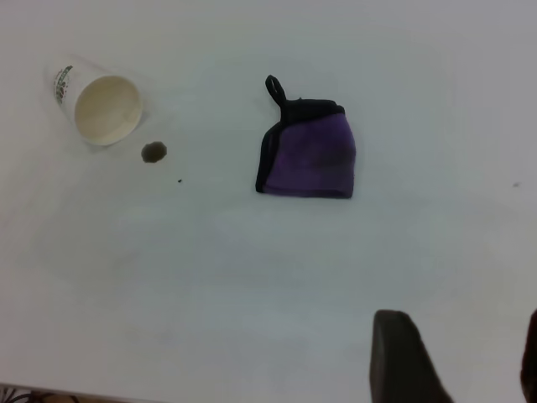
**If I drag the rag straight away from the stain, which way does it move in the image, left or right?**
right

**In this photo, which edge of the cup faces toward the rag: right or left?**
right

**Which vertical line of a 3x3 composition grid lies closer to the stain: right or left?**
left

